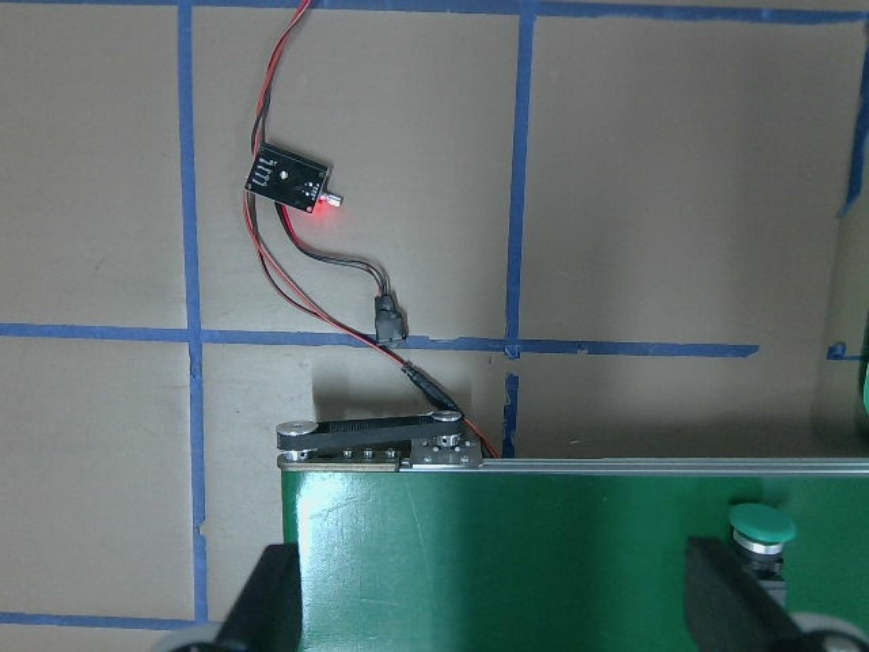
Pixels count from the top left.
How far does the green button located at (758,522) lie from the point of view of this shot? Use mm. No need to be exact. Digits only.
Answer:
416
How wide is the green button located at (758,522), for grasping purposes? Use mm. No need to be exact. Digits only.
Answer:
24
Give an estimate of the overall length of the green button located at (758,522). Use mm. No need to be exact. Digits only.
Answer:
41
